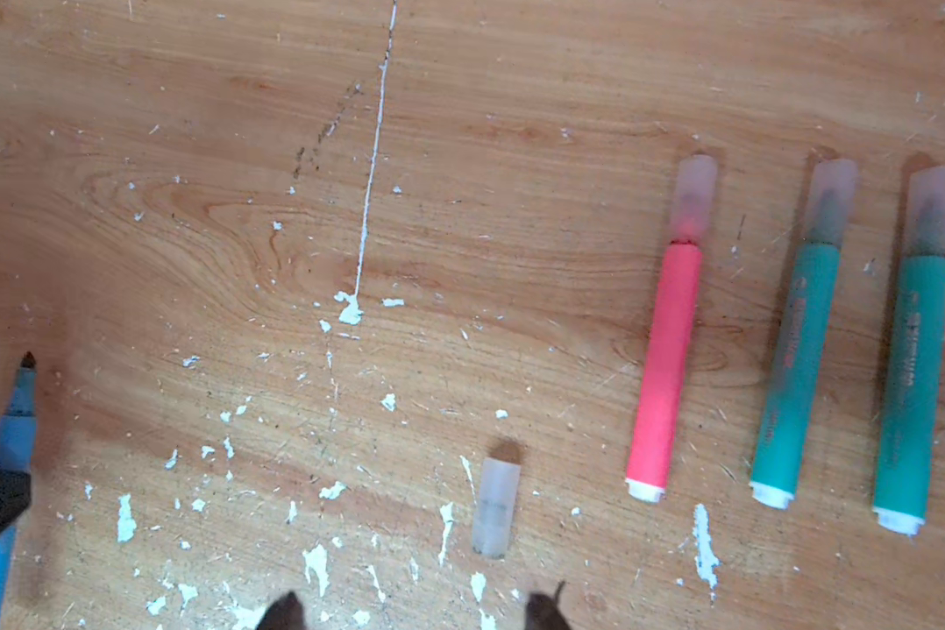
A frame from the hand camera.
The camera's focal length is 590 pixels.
**Question:** If I poke the left side of the blue pen at 784,423, as seen in the image, does it move closer to the translucent pen cap at 935,186?
**Answer:** Yes.

**Question:** If the picture were mirrored horizontally, on which side of the red-pink pen at 696,174 would the translucent pen cap at 935,186 show up, right or left?
**Answer:** Left.

**Question:** Measuring sideways from the blue pen at 784,423, which edge of the frame, left or right, could a ruler reach in the shortest distance?
**Answer:** Right.

